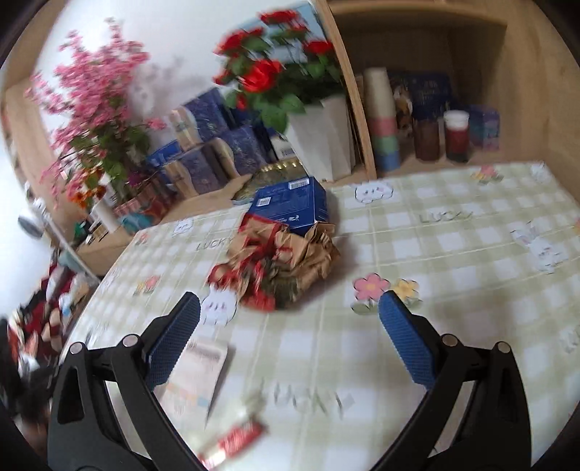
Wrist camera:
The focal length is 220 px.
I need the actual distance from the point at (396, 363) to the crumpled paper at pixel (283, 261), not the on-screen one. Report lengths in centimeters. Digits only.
15.9

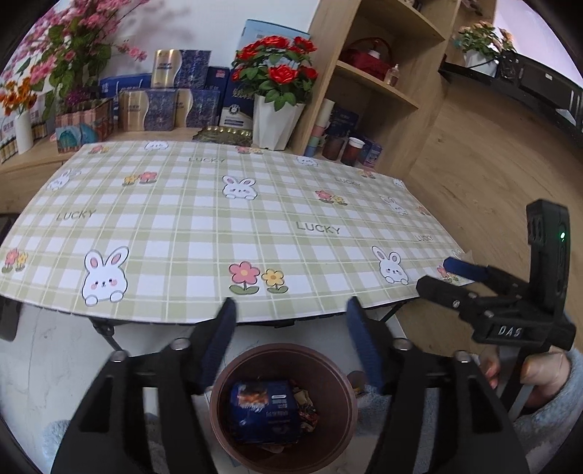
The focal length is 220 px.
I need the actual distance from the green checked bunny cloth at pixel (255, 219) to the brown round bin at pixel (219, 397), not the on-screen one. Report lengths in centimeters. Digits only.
31.5

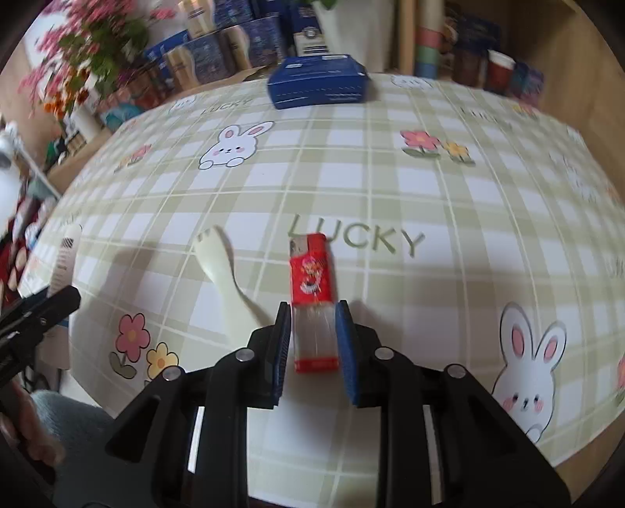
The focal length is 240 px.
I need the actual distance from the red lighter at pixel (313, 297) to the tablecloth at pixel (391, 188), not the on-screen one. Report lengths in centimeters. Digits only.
11.0

